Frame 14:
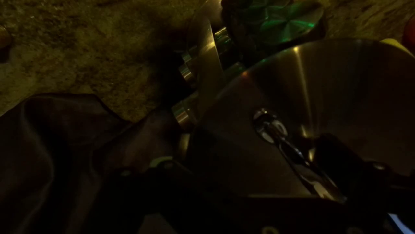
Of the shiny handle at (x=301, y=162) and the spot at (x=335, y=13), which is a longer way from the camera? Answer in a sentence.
When the shiny handle at (x=301, y=162) and the spot at (x=335, y=13) are compared by camera distance, the farther is the spot at (x=335, y=13).
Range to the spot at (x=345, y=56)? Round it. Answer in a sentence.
The z-distance from the camera to the spot at (x=345, y=56) is 13 centimetres.
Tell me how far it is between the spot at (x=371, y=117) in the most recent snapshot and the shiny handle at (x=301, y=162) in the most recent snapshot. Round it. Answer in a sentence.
The estimated distance from the shiny handle at (x=301, y=162) in the most recent snapshot to the spot at (x=371, y=117) in the most recent snapshot is 5 centimetres.
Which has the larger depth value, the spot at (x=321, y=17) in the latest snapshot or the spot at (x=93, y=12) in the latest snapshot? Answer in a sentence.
Checking the spot at (x=321, y=17) in the latest snapshot against the spot at (x=93, y=12) in the latest snapshot, the farther from the camera turns out to be the spot at (x=93, y=12) in the latest snapshot.
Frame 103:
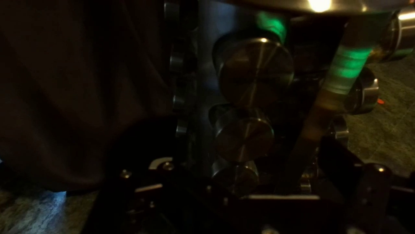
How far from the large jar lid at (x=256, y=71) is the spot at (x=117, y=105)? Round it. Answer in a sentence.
The spot at (x=117, y=105) and the large jar lid at (x=256, y=71) sit about 36 centimetres from each other.
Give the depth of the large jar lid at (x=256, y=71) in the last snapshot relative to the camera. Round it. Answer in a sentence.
Judging by eye, the large jar lid at (x=256, y=71) in the last snapshot is 14 centimetres from the camera.
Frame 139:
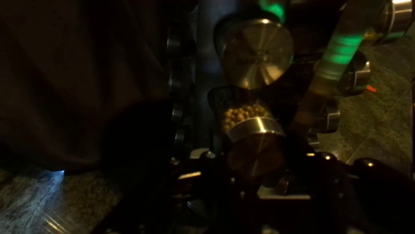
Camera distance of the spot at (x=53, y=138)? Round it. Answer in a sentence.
Measured from the camera, the spot at (x=53, y=138) is 36 centimetres away.
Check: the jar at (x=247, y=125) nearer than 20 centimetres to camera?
Yes
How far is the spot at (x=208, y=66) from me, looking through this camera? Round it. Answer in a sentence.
The camera is separated from the spot at (x=208, y=66) by 19 centimetres.
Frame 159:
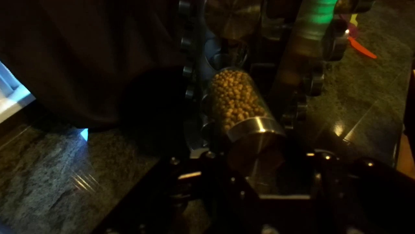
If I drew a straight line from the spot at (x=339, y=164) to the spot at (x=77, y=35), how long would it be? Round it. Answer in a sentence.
The direct distance between the spot at (x=339, y=164) and the spot at (x=77, y=35) works out to 42 centimetres.
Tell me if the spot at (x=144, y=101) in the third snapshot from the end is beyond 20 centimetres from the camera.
Yes
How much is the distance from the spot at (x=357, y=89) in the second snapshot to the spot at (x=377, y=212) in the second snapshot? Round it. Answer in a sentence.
A straight line from the spot at (x=357, y=89) in the second snapshot to the spot at (x=377, y=212) in the second snapshot would be 16 centimetres long.
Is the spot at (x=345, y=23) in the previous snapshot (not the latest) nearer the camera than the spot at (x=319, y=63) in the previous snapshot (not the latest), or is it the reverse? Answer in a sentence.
Between the spot at (x=319, y=63) in the previous snapshot (not the latest) and the spot at (x=345, y=23) in the previous snapshot (not the latest), the nearer to the camera turns out to be the spot at (x=345, y=23) in the previous snapshot (not the latest).
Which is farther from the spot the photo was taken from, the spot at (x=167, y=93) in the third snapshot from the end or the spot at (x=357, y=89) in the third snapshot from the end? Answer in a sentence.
Of the spot at (x=167, y=93) in the third snapshot from the end and the spot at (x=357, y=89) in the third snapshot from the end, the one with the larger depth is the spot at (x=167, y=93) in the third snapshot from the end.
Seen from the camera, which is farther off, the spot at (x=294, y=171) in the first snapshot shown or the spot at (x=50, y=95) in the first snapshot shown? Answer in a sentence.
Comparing how far the spot at (x=294, y=171) in the first snapshot shown and the spot at (x=50, y=95) in the first snapshot shown are from the camera, the farther is the spot at (x=50, y=95) in the first snapshot shown.
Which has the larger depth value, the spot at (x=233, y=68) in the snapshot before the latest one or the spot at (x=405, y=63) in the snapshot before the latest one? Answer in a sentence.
Of the two, the spot at (x=233, y=68) in the snapshot before the latest one and the spot at (x=405, y=63) in the snapshot before the latest one, the farther is the spot at (x=405, y=63) in the snapshot before the latest one.
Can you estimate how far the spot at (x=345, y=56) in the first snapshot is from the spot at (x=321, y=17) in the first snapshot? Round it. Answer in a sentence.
The distance separating the spot at (x=321, y=17) in the first snapshot and the spot at (x=345, y=56) in the first snapshot is roughly 3 centimetres.
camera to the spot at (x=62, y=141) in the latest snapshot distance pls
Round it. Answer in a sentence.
The spot at (x=62, y=141) in the latest snapshot is at a depth of 45 centimetres.
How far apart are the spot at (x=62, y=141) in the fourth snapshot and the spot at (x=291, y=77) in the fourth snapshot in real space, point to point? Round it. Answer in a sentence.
The Euclidean distance from the spot at (x=62, y=141) in the fourth snapshot to the spot at (x=291, y=77) in the fourth snapshot measures 42 centimetres.
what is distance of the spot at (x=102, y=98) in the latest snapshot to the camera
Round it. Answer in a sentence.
The image puts the spot at (x=102, y=98) in the latest snapshot at a depth of 45 centimetres.
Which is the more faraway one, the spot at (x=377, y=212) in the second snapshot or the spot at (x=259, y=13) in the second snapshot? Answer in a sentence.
As for the spot at (x=377, y=212) in the second snapshot and the spot at (x=259, y=13) in the second snapshot, the farther away is the spot at (x=259, y=13) in the second snapshot.
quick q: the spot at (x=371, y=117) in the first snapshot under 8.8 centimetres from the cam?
No
